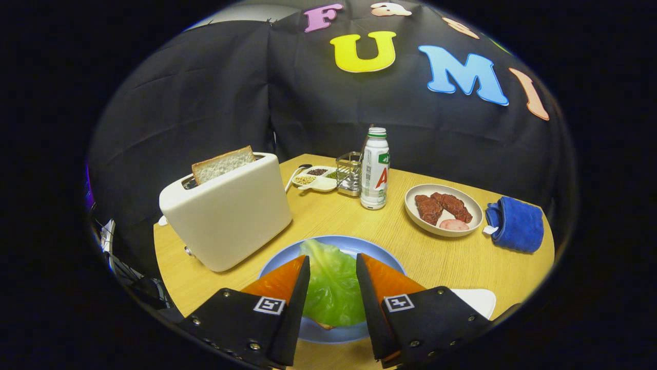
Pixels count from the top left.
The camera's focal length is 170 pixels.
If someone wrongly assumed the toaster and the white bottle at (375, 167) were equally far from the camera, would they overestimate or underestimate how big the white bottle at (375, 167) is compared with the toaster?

underestimate

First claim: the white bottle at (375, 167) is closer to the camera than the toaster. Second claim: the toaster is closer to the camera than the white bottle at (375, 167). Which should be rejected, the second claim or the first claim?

the first claim

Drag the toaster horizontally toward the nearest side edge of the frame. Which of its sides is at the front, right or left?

left

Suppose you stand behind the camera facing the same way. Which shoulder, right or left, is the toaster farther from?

right

